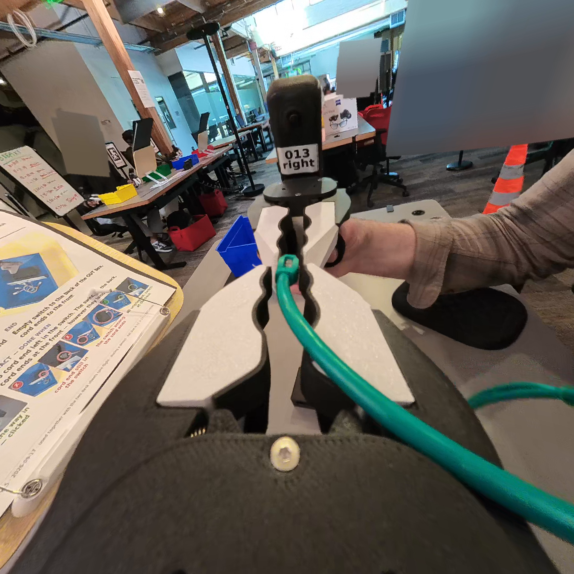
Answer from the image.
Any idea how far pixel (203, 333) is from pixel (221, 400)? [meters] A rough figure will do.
0.03 meters
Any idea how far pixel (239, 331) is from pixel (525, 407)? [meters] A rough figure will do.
0.39 meters
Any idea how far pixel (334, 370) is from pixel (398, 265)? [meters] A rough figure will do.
0.29 meters
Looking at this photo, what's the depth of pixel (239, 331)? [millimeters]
83 millimeters
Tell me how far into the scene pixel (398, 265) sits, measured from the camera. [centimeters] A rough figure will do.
32 centimeters
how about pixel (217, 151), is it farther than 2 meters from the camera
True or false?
true
